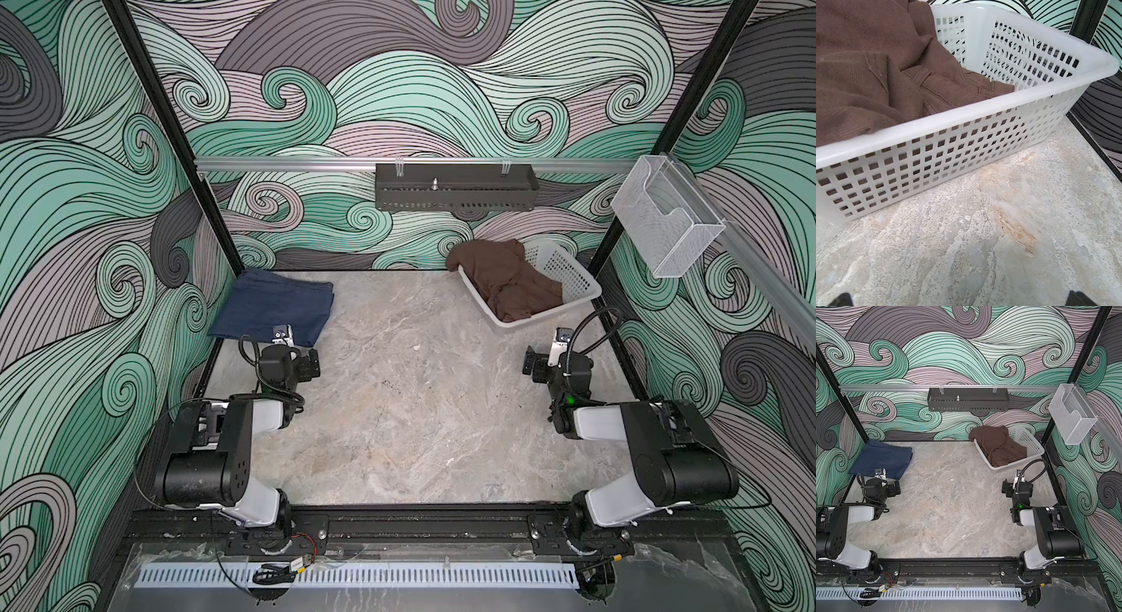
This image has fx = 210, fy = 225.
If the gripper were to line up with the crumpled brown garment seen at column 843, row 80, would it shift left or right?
Left.
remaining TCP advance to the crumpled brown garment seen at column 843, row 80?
4.3 inches.
